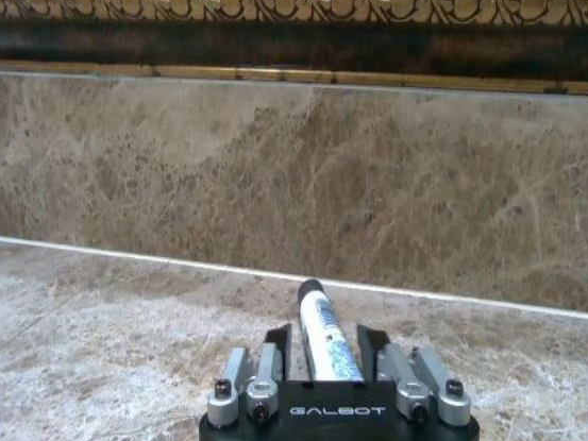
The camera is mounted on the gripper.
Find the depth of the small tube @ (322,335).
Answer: Roughly 0.204 meters.
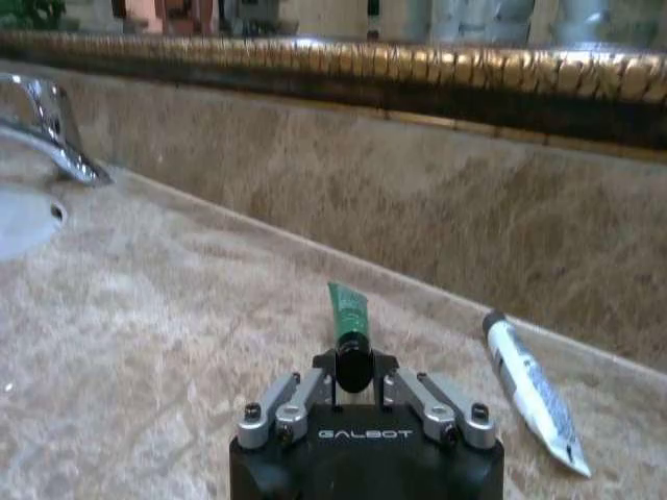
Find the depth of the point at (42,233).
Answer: Roughly 0.412 meters.
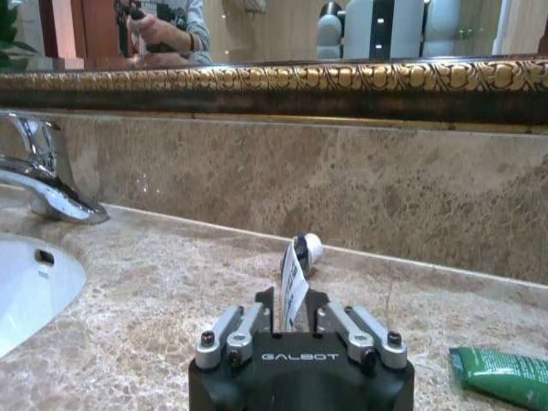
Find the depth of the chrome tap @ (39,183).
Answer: Roughly 0.399 meters.
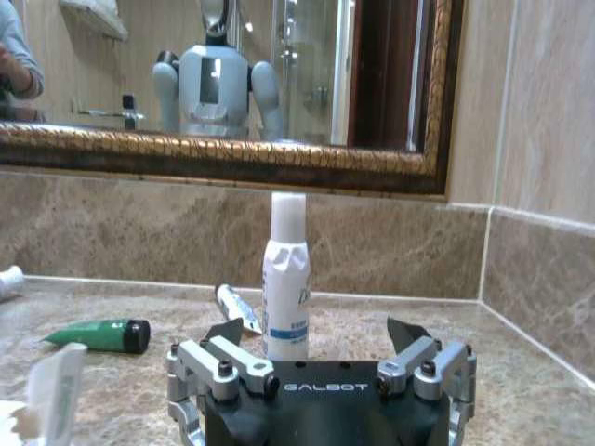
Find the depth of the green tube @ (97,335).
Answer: Roughly 0.309 meters.
